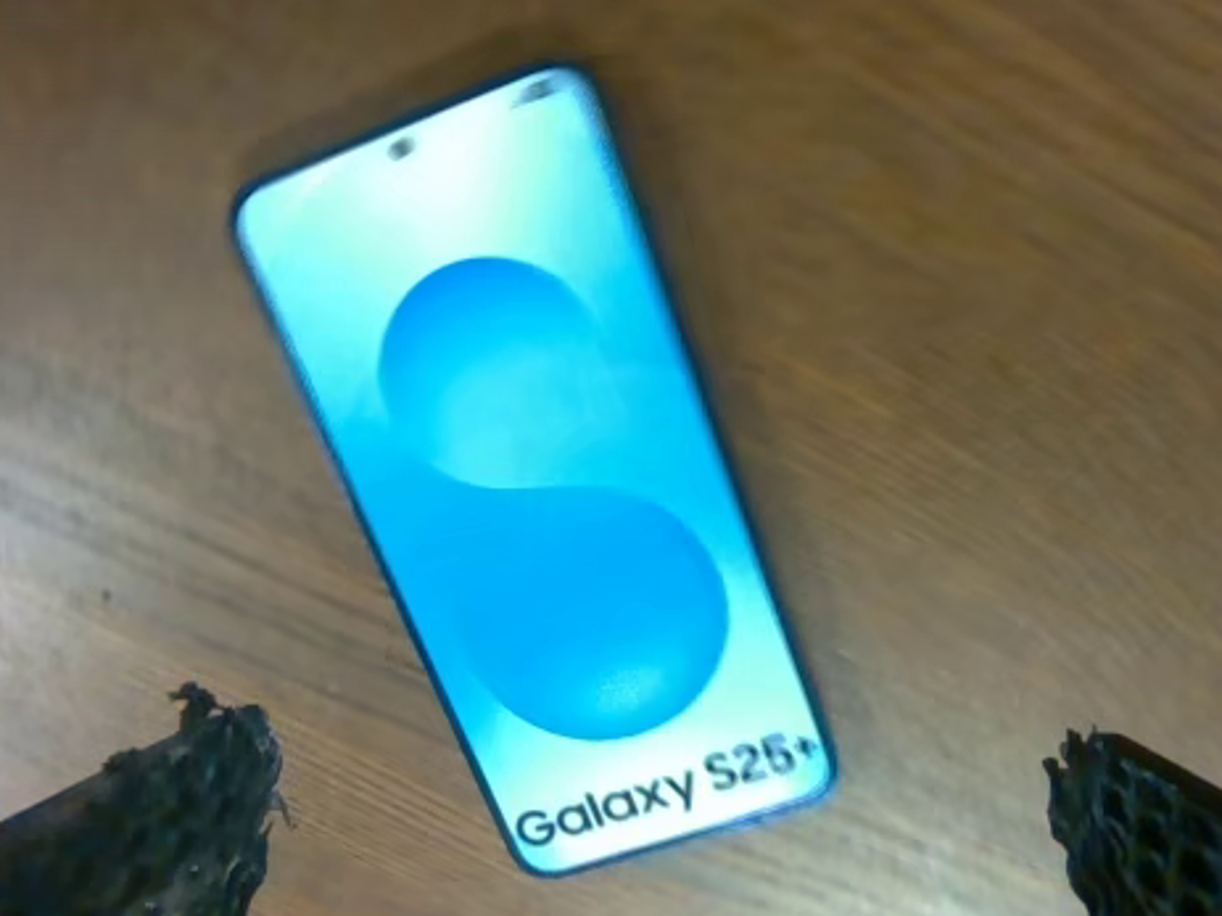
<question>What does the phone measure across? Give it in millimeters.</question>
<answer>73 millimeters.</answer>
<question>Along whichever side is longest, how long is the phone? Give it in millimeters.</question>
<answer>156 millimeters.</answer>
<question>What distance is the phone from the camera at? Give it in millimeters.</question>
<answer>163 millimeters.</answer>
